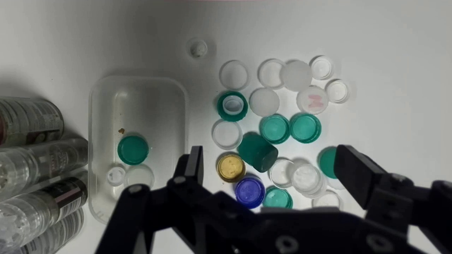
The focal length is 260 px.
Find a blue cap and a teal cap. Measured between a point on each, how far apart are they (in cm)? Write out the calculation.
Blue cap: pixel (250, 188), depth: about 34.9 cm
Teal cap: pixel (132, 145), depth: about 34.3 cm
Offset in the image plane: about 16.6 cm
Depth offset = 34.9 - 34.3 = 0.6 cm
Total distance = sqrt(offset in the image plane^2 + depth offset^2) = sqrt(16.6^2 + 0.6^2) = 16.6 cm
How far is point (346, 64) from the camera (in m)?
0.345
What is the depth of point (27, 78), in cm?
34.7
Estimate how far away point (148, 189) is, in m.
0.110
